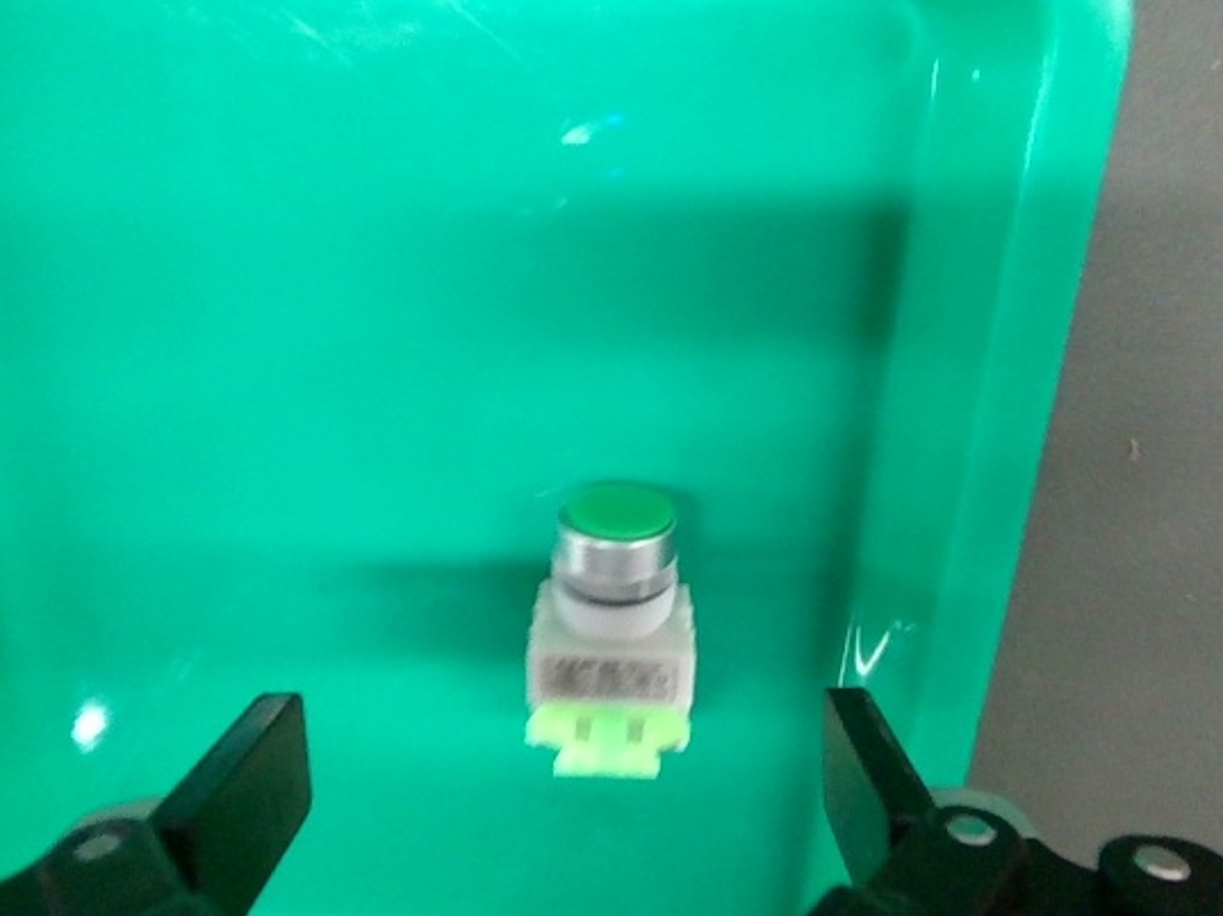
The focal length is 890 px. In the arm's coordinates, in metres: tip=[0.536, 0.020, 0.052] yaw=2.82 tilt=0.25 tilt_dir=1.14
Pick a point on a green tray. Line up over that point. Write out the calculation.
Green tray: pixel (351, 210)
Spot straight below the gripper: (580, 654)
Offset right in the picture ≈ -0.046 m
Offset up in the picture ≈ 0.093 m
Picture right, in the arm's axes = (cos(yaw), sin(yaw)) = (cos(2.82), sin(2.82)) = (-0.949, 0.316)
Picture up, in the arm's axes = (-sin(yaw), cos(yaw)) = (-0.316, -0.949)
Move = offset right × picture right + offset up × picture up = -0.046 × (-0.949, 0.316) + 0.093 × (-0.316, -0.949) = (0.014, -0.103) m
Goal = tip + move = (0.536, 0.020) + (0.014, -0.103) = (0.550, -0.083) m
Distance to move = √(0.014² + (-0.103)²) = 0.104 m
Lined up before the move (within 0.02 m)? 0.104 ≥ 0.02, so no
